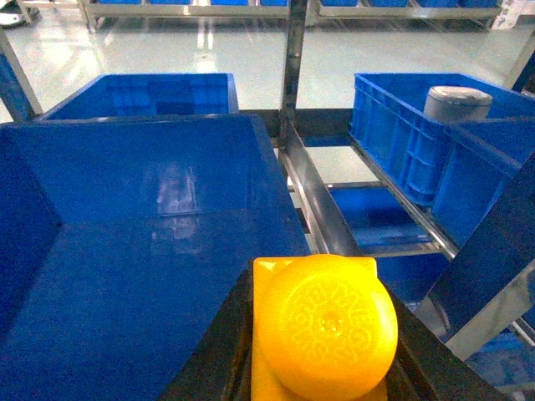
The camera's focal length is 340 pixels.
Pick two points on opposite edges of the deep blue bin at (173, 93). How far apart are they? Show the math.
Real size ≈ 34.2 cm
Edge pixels: (68, 98), (235, 91)
Apparent size = √((235 − 68)² + (98 − 91)²) = 167 px
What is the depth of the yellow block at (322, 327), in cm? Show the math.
Real size ≈ 2.9 cm
Edge pixels: (253, 327), (396, 327)
Apparent size = 396 − 253 = 143 px
Distance from the camera = focal length × real size / apparent size = 340 × 2.9 / 143 = 6.9 cm
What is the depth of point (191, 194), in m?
0.552
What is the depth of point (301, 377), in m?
0.062
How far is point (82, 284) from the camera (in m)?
0.453
